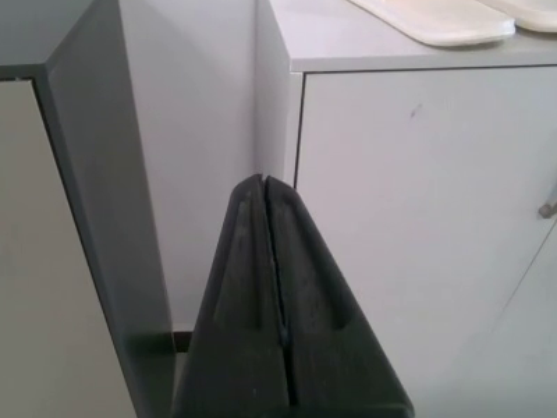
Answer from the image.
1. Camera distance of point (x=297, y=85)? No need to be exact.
0.33 meters
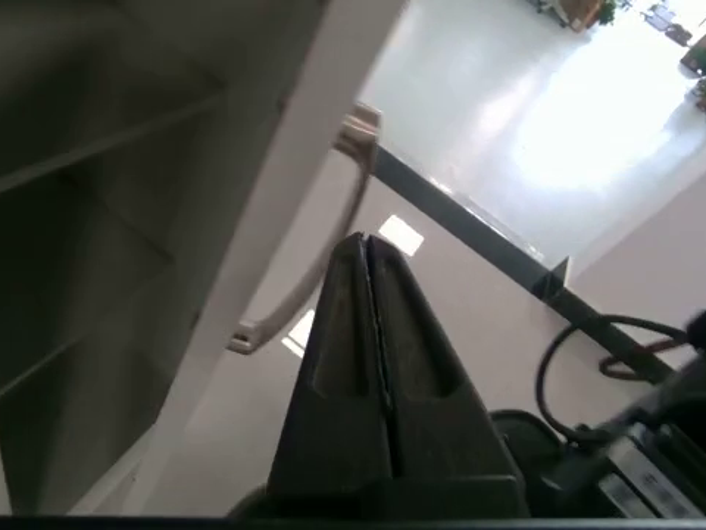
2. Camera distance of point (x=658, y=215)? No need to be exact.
1.33 meters
